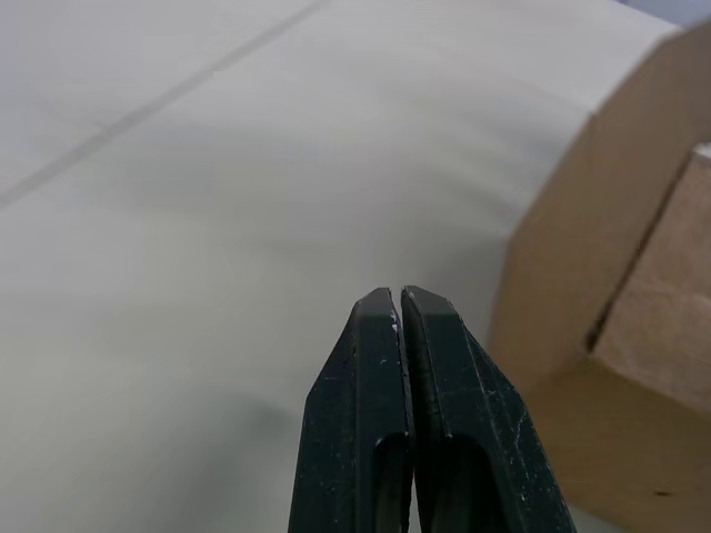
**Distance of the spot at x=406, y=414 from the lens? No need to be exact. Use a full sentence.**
The range from the camera to the spot at x=406, y=414 is 61 mm.

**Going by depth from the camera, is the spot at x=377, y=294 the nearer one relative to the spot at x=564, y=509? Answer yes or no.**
no

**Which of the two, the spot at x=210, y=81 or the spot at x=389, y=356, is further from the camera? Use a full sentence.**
In terms of distance to the camera, between the spot at x=210, y=81 and the spot at x=389, y=356 the larger belongs to the spot at x=210, y=81.

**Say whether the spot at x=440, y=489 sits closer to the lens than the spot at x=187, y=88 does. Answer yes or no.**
yes

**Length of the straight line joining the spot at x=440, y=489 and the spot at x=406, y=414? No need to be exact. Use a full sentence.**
distance from the spot at x=440, y=489 to the spot at x=406, y=414 is roughly 11 mm

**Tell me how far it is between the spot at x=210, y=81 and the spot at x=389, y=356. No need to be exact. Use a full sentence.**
The distance of the spot at x=210, y=81 from the spot at x=389, y=356 is about 216 mm.

